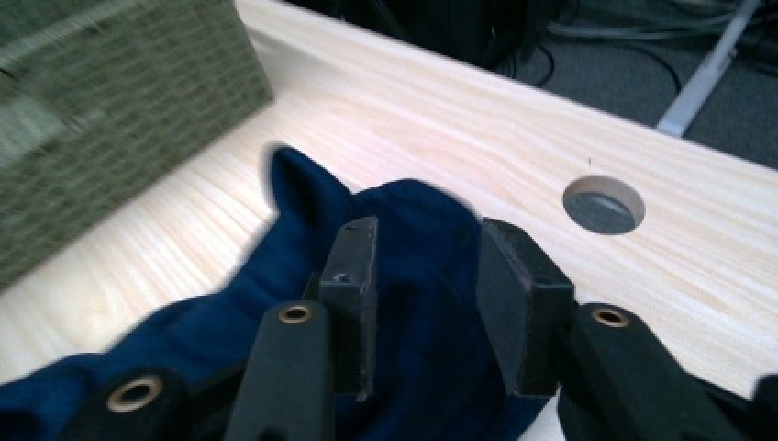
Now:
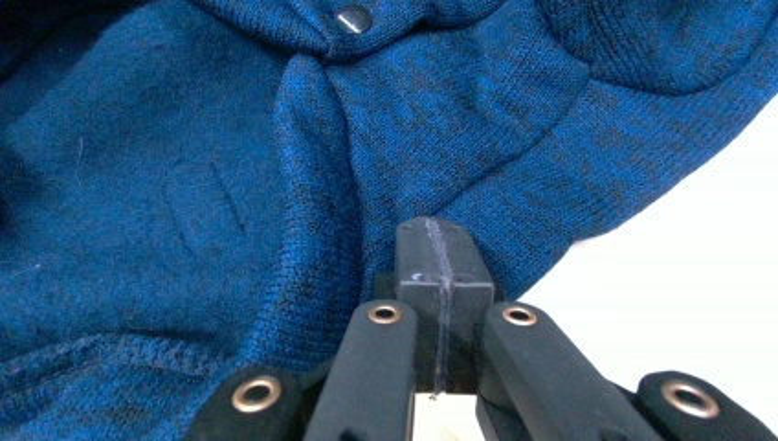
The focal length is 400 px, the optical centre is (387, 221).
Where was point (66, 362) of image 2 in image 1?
out of view
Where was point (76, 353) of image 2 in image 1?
out of view
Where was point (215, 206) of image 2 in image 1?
out of view
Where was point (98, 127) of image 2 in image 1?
out of view
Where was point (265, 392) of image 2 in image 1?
on the gripper
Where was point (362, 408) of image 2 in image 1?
on the gripper
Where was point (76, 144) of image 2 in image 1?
out of view
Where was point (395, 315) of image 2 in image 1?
on the gripper
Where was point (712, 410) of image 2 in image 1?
on the gripper
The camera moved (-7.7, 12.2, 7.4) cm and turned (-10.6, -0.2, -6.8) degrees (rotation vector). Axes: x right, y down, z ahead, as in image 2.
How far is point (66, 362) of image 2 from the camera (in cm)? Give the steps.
Same point in image 1: out of view, so can't triangulate
Estimated depth ≈ 9.3 cm
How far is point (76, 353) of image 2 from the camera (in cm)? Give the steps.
Same point in image 1: out of view, so can't triangulate
Estimated depth ≈ 9.3 cm
